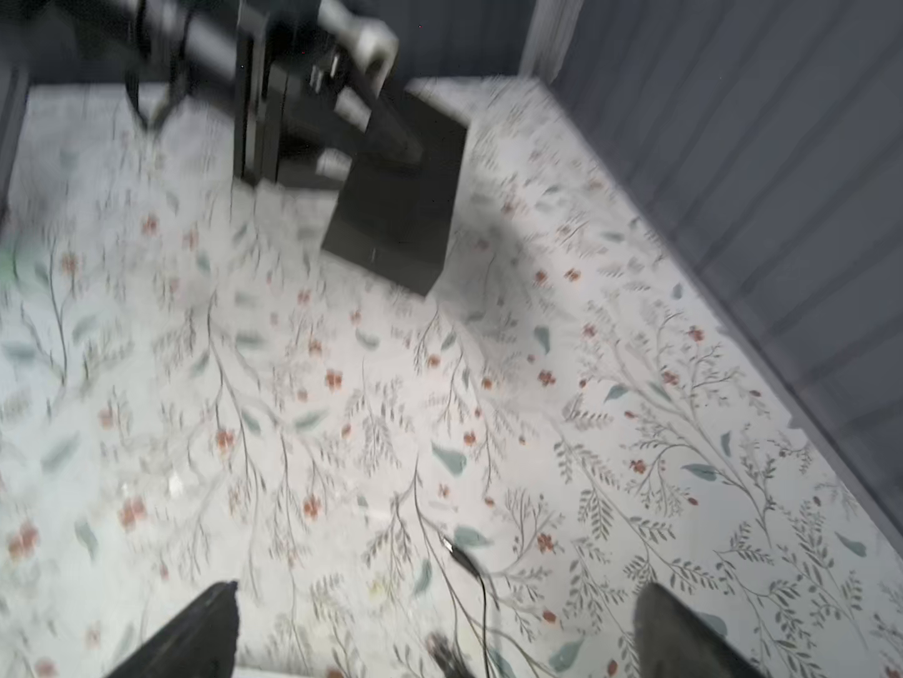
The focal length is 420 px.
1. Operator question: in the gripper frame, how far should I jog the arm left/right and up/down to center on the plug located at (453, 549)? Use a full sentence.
Move the gripper 1.4 cm to the right and 17.2 cm down.
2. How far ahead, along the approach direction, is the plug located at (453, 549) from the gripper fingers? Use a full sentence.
In the gripper's forward direction, the gap from the tips to the plug located at (453, 549) measures 16.3 cm.
